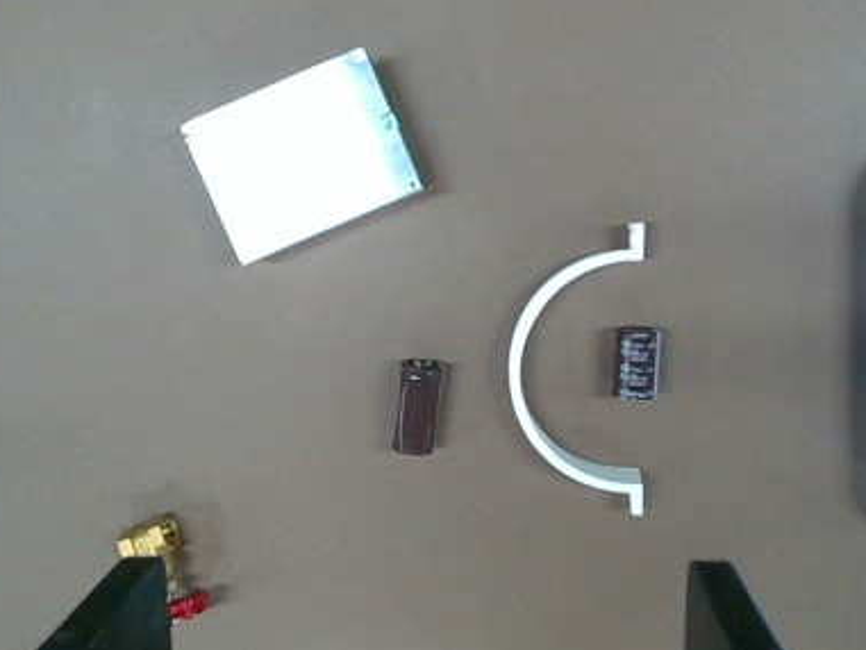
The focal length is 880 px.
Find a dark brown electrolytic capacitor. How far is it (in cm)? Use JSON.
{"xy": [421, 378], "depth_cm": 59.9}
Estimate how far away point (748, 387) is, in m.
0.614
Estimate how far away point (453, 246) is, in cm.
61.0
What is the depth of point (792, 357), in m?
0.611
